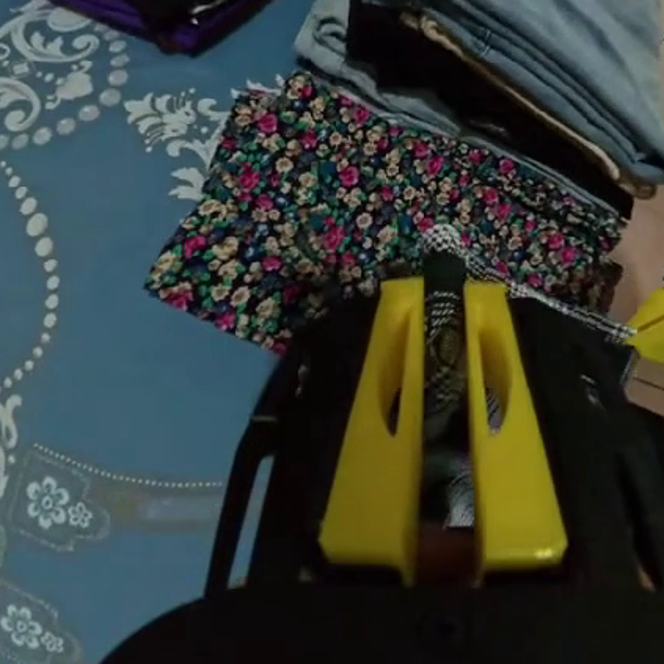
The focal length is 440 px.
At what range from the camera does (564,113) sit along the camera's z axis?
0.353 m

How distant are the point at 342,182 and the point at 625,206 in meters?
0.365

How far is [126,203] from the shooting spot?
1.278 feet

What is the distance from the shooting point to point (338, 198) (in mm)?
383

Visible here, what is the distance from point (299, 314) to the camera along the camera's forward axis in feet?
1.184

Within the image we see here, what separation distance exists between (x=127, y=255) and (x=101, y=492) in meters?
0.200

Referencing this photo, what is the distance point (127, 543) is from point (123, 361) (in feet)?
0.486

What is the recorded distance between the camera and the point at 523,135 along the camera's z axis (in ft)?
1.370

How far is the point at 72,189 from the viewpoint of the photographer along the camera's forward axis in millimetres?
383

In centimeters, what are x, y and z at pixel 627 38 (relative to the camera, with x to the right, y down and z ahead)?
(37.6, -39.9, 41.8)

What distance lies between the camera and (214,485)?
0.353 meters

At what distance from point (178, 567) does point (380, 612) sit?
1.139 ft

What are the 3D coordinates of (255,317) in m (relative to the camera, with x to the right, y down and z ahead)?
(-0.060, -0.010, 0.345)

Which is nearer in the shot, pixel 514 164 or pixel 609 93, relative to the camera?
pixel 609 93

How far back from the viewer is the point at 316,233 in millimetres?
368

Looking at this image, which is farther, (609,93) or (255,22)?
(255,22)

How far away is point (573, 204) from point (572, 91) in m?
0.124

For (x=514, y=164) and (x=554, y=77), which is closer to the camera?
(x=554, y=77)

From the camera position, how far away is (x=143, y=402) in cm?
35.8

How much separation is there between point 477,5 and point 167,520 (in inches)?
19.33

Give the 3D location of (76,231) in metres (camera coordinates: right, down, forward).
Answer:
(-0.241, -0.086, 0.376)
